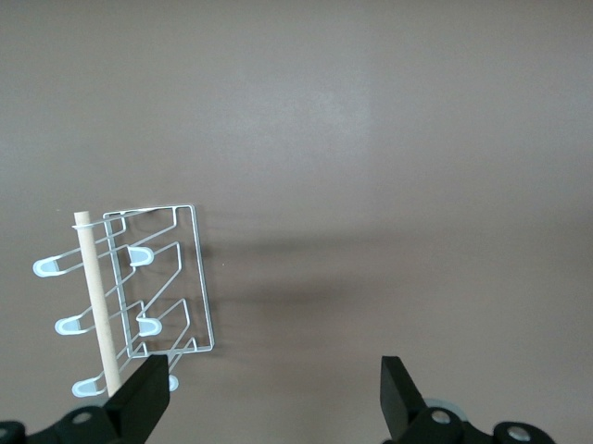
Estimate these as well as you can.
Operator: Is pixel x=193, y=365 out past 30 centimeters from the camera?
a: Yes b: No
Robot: a
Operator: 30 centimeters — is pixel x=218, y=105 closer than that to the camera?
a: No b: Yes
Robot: a
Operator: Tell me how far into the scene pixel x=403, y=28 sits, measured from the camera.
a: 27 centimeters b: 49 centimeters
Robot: b
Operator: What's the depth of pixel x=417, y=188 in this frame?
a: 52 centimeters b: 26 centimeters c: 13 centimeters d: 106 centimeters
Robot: a
